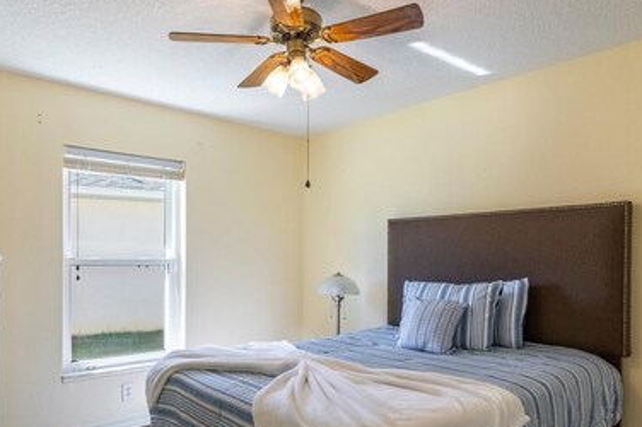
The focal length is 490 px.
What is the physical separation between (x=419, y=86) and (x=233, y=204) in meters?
1.73

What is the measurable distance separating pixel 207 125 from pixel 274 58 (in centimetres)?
189

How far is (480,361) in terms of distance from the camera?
2.37 metres

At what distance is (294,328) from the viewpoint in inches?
177

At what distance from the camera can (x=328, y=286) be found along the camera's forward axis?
3733 mm

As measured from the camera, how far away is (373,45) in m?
2.76

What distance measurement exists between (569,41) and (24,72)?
3158 millimetres

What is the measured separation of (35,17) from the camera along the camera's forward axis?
240 cm

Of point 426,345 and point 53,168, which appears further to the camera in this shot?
point 53,168

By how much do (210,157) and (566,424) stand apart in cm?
306

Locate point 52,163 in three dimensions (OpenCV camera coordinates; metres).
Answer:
(-1.78, -0.32, 3.18)

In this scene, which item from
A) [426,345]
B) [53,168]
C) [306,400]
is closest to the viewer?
[306,400]

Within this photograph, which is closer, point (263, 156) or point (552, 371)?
point (552, 371)

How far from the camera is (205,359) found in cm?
218

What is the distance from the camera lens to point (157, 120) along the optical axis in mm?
3701

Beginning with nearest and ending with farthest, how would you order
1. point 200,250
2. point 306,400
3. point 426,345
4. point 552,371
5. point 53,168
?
point 306,400
point 552,371
point 426,345
point 53,168
point 200,250

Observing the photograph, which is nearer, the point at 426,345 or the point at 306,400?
the point at 306,400

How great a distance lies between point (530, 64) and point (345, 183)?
1719mm

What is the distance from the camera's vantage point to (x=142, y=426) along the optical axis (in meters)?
3.38

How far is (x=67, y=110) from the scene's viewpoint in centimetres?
327

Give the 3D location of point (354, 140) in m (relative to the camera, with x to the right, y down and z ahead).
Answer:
(0.27, -0.60, 4.28)

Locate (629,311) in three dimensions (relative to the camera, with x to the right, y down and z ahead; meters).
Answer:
(1.62, 0.53, 2.63)

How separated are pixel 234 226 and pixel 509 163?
2154mm
